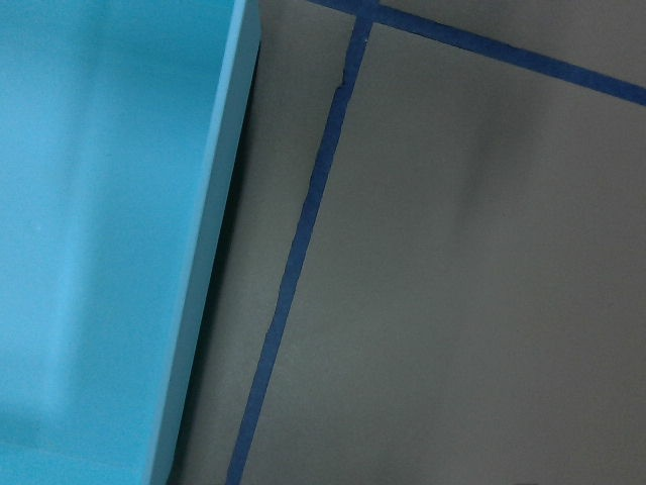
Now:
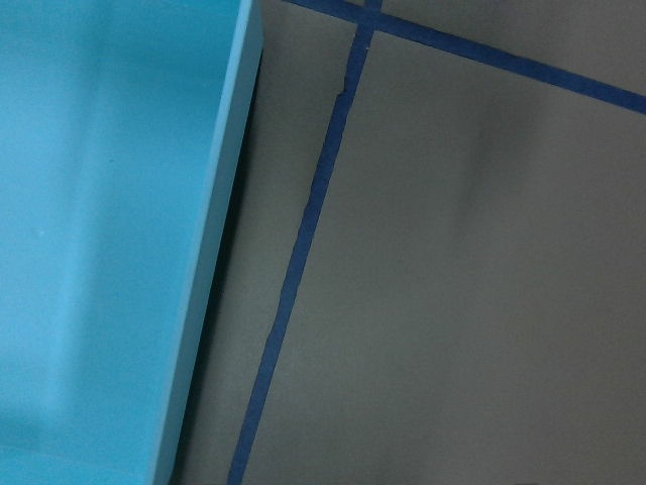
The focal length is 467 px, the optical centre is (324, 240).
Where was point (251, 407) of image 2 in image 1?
[251, 403]
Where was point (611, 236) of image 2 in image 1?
[613, 230]
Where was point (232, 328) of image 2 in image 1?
[231, 324]
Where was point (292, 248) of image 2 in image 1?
[291, 242]
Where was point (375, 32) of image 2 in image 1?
[374, 24]
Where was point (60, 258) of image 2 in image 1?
[57, 253]
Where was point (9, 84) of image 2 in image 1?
[6, 78]
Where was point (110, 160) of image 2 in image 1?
[108, 154]
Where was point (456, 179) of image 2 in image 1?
[457, 172]
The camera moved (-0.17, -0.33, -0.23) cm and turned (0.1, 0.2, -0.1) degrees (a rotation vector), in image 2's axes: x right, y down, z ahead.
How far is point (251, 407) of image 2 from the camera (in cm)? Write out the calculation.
Match in image 1: (251, 403)
Lens distortion: small
With the camera's turn undone = (251, 403) rotated by (-0.1, -0.2, 0.1) degrees = (249, 404)
Shift in y = 404 - 407 = -3 px, too small to triangulate
Depth ≈ 31.7 cm
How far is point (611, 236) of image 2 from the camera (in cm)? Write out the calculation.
Match in image 1: (613, 230)
Lens distortion: small
With the camera's turn undone = (613, 230) rotated by (-0.1, -0.2, 0.1) degrees = (611, 231)
Shift in y = 231 - 236 = -5 px, too small to triangulate
Depth ≈ 30.3 cm
